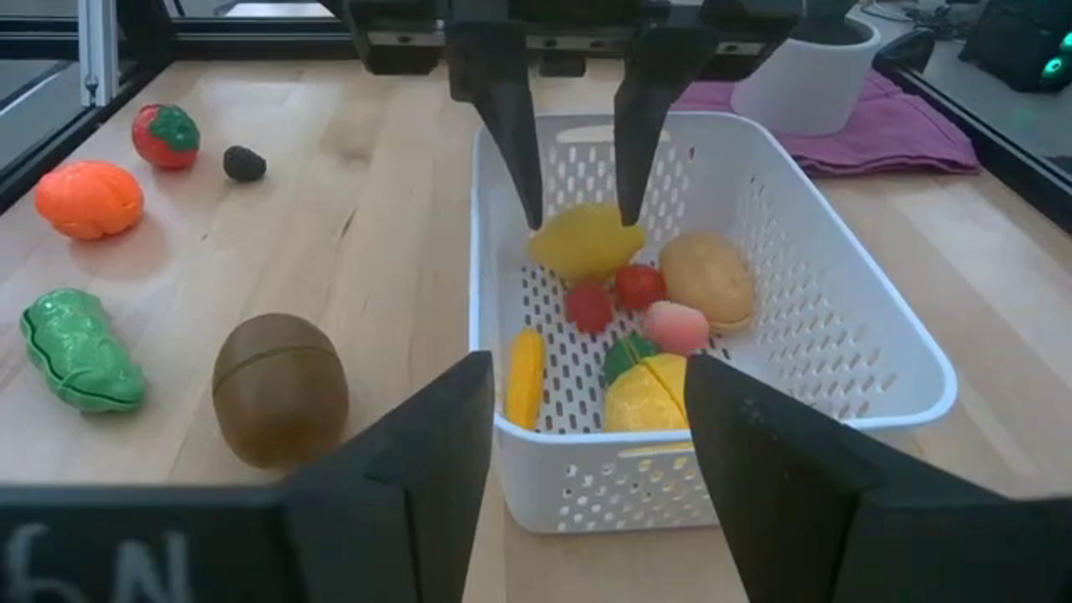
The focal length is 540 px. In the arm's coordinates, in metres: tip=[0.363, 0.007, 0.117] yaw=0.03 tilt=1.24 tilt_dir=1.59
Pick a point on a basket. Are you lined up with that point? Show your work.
Basket: at (840, 345)
Going straight down, the gripper lands: below the image
Offset right in the image ≈ 0.116 m
Offset up in the image ≈ 0.085 m
Image right, in the arm's axes = (cos(yaw), sin(yaw)) = (cos(0.03), sin(0.03)) = (1.000, 0.030)
Image up, in the arm's axes = (-sin(yaw), cos(yaw)) = (-0.030, 1.000)
Move = offset right × image right + offset up × image up = 0.116 × (1.000, 0.030) + 0.085 × (-0.030, 1.000) = (0.113, 0.088) m
New position = tip + move = (0.363, 0.007) + (0.113, 0.088) = (0.476, 0.095) m
Distance to move = √(0.113² + 0.088²) = 0.143 m
Lined up (within 0.02 m)? 0.143 ≥ 0.02, so no
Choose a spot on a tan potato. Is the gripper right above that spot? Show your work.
Tan potato: at (700, 262)
Going straight down, the gripper lands: below the image
Offset right in the image ≈ 0.078 m
Offset up in the image ≈ 0.158 m
Image right, in the arm's axes = (cos(yaw), sin(yaw)) = (cos(0.03), sin(0.03)) = (1.000, 0.030)
Image up, in the arm's axes = (-sin(yaw), cos(yaw)) = (-0.030, 1.000)
Move = offset right × image right + offset up × image up = 0.078 × (1.000, 0.030) + 0.158 × (-0.030, 1.000) = (0.073, 0.160) m
New position = tip + move = (0.363, 0.007) + (0.073, 0.160) = (0.436, 0.167) m
Distance to move = √(0.073² + 0.160²) = 0.176 m
Lined up (within 0.02 m)? 0.176 ≥ 0.02, so no
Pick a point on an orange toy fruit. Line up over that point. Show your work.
Orange toy fruit: at (87, 200)
Going straight down, the gripper lands: below the image
Offset right in the image ≈ -0.280 m
Offset up in the image ≈ 0.214 m
Image right, in the arm's axes = (cos(yaw), sin(yaw)) = (cos(0.03), sin(0.03)) = (1.000, 0.030)
Image up, in the arm's axes = (-sin(yaw), cos(yaw)) = (-0.030, 1.000)
Move = offset right × image right + offset up × image up = -0.280 × (1.000, 0.030) + 0.214 × (-0.030, 1.000) = (-0.286, 0.206) m
New position = tip + move = (0.363, 0.007) + (-0.286, 0.206) = (0.077, 0.213) m
Distance to move = √((-0.286)² + 0.206²) = 0.352 m
Already lined up (within 0.02 m)? 0.352 ≥ 0.02, so no
